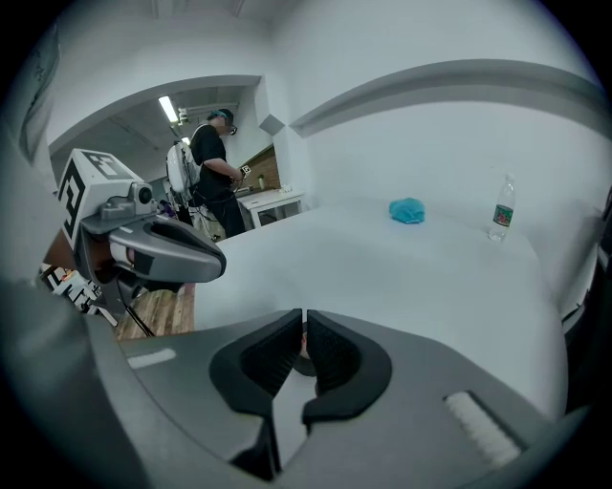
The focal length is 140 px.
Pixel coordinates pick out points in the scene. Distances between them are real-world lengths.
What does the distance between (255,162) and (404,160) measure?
11.066 feet

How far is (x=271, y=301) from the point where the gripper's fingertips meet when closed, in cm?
19.4

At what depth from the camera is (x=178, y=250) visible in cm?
9.8

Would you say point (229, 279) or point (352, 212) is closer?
point (229, 279)

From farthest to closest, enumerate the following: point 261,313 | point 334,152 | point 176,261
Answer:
1. point 334,152
2. point 261,313
3. point 176,261

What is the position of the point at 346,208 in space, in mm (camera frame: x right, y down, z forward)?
(223, -179, 767)

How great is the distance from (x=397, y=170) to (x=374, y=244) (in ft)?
2.41

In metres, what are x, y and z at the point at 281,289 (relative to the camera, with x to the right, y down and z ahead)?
(-0.053, 0.106, 0.303)

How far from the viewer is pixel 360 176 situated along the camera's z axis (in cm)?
107.5

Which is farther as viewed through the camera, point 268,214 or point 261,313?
point 268,214

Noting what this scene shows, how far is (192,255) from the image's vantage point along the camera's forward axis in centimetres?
10.5

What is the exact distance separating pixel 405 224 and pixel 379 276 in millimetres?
340

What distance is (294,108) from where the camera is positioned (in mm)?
1194

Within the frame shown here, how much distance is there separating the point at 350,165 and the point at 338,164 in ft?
0.51

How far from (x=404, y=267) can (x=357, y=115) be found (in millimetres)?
1188

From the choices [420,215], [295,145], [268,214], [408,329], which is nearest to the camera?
[408,329]

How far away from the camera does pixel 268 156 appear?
2.57 metres

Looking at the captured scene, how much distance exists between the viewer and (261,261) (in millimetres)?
416

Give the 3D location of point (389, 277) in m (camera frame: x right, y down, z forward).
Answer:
(0.182, 0.079, 0.284)

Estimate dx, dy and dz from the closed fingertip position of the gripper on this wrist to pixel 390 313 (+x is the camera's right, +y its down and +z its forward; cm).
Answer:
(15.0, 7.1, 10.3)

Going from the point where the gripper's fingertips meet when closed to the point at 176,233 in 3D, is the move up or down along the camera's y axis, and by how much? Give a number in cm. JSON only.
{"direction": "up", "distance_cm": 6.1}

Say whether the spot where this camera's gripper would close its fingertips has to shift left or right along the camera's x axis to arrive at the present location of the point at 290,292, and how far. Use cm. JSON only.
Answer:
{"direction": "left", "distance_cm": 2.6}

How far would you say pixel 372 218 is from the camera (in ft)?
1.96

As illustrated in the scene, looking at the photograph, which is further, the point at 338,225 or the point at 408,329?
the point at 338,225

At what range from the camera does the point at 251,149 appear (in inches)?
112.26

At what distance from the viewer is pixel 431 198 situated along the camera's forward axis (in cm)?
67.8

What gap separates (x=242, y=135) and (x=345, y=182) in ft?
11.54
